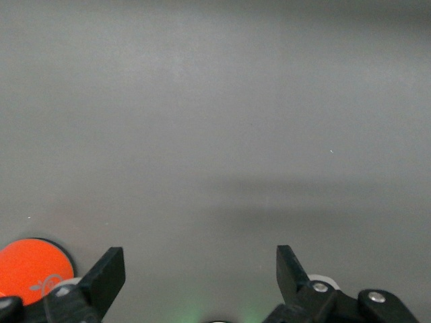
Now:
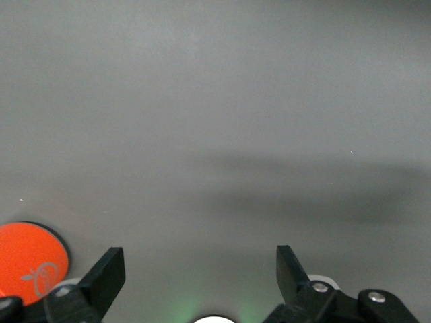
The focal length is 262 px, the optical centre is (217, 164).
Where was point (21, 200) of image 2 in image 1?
[28, 217]
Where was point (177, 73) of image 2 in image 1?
[165, 91]
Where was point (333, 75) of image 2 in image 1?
[306, 81]
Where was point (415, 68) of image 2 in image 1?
[380, 71]
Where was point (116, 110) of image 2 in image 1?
[112, 128]
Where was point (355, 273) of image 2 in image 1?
[351, 269]
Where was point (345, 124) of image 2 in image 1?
[322, 125]
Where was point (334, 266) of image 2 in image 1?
[329, 264]
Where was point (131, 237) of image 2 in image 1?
[132, 247]
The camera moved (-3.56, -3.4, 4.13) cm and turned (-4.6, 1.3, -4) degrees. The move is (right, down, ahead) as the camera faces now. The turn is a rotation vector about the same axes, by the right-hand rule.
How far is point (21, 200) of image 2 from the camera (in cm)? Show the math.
In image 1: (28, 217)
Lens distortion: small
Corrected for the turn = (28, 217) rotated by (4.6, -1.3, 4) degrees = (18, 183)
Shift in y = 183 − 200 = -17 px
Pixels from centre = 183 − 164 = 19 px
Depth = (focal length × move down − pixels from centre × move ahead) ÷ shift = (262 × (-3.4) − 19 × 4.13) ÷ (-17) = (-890.8 − 78.47) ÷ (-17) = -969.27 ÷ (-17) = 57.0 cm
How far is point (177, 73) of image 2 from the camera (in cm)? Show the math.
In image 1: (165, 91)
Lens distortion: small
Corrected for the turn = (165, 91) rotated by (4.6, -1.3, 4) degrees = (163, 64)
Shift in x = 163 − 177 = -14 px
Pixels from centre = 163 − 217 = -54 px
Depth = (focal length × move right − pixels from centre × move ahead) ÷ shift = (262 × (-3.56) − (-54) × 4.13) ÷ (-14) = (-932.72 − (-223.02)) ÷ (-14) = -709.7 ÷ (-14) = 50.7 cm
